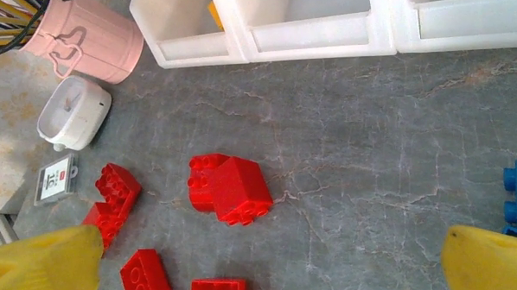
Which side edge of the image, left or right, would the small white round pot at (x=74, y=111) reach if pushed sideways along the longest route out?
right
Sliding the small white round pot at (x=74, y=111) straight sideways out of the frame, which way is the longer trip, left or right?
right
